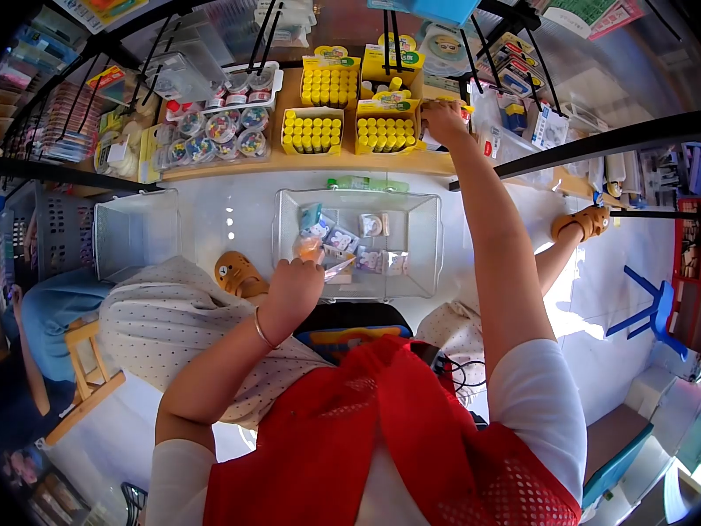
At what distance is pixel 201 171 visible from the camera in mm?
570

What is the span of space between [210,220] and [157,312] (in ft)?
1.33

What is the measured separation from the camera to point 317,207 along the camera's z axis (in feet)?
2.16

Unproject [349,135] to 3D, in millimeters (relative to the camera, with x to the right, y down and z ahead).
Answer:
(-5, -294, 573)

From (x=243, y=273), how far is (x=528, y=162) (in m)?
0.68

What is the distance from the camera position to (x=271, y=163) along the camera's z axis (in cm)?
60.2

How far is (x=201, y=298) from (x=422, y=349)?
38.5 cm

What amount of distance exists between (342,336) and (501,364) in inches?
13.57

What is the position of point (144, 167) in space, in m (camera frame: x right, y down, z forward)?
(-0.550, -0.252, 0.530)

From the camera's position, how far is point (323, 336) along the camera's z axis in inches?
19.90

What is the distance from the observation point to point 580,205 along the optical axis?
0.75 m

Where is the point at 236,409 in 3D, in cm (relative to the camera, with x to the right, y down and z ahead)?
(-17.9, 22.8, 34.9)

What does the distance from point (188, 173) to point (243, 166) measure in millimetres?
153

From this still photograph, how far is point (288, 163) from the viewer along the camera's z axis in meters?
0.61

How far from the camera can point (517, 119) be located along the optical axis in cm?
59.0

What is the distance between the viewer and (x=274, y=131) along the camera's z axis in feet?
1.88

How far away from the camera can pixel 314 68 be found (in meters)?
0.47
